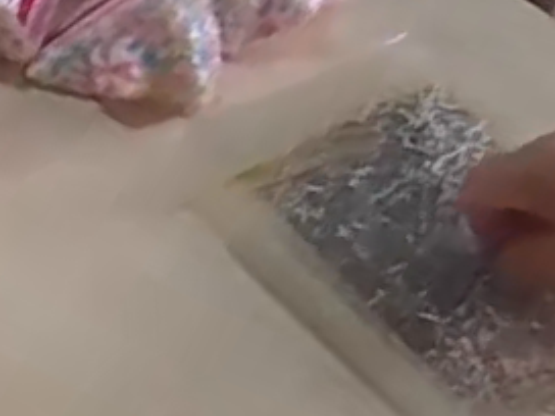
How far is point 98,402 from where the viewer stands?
1.492 feet

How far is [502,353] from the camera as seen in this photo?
0.502m

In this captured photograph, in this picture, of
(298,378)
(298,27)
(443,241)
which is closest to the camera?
(298,378)

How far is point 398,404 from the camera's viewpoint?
1.555 feet

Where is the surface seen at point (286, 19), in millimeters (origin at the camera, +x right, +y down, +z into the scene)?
(5, -99, 637)

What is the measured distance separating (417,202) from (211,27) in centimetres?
14.2

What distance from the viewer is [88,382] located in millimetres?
461

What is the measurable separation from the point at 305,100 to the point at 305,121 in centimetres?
1.0

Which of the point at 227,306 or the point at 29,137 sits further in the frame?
the point at 29,137

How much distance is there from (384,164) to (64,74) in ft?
0.531

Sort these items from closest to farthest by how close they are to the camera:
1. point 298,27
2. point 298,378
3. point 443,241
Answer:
point 298,378 → point 443,241 → point 298,27

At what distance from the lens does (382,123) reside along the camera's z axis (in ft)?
1.916

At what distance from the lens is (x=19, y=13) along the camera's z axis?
0.579 meters

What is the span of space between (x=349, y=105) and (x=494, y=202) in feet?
0.448

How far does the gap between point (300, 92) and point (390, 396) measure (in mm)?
186

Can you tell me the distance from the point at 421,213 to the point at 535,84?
167 mm

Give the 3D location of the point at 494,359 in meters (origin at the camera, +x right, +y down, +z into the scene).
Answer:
(0.089, 0.062, 0.497)

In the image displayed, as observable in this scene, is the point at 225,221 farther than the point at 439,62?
No

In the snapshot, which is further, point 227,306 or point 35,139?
point 35,139

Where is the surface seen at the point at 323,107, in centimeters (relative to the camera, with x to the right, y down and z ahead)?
(2.3, -5.1, 61.0)

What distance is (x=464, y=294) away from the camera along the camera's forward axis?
0.508m

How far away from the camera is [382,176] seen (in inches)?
21.77

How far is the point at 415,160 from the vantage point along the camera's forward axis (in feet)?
1.848
